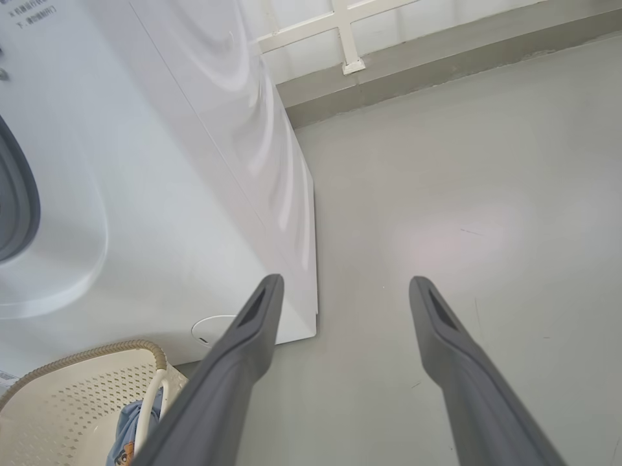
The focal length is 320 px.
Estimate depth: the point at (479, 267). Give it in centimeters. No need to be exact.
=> 47
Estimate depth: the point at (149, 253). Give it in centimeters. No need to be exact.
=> 34
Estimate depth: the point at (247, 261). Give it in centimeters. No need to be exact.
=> 35
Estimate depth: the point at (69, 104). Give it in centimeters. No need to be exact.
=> 23
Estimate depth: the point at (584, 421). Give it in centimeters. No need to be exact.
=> 31
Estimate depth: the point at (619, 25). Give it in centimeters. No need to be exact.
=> 78
